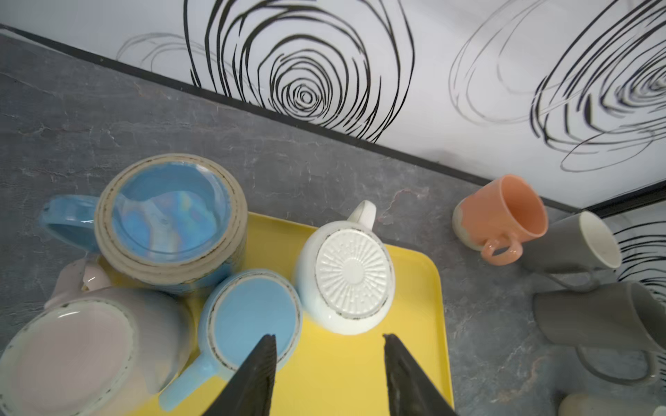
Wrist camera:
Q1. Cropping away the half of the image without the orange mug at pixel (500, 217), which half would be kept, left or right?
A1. Right.

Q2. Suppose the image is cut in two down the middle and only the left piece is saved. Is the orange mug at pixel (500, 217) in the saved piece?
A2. No.

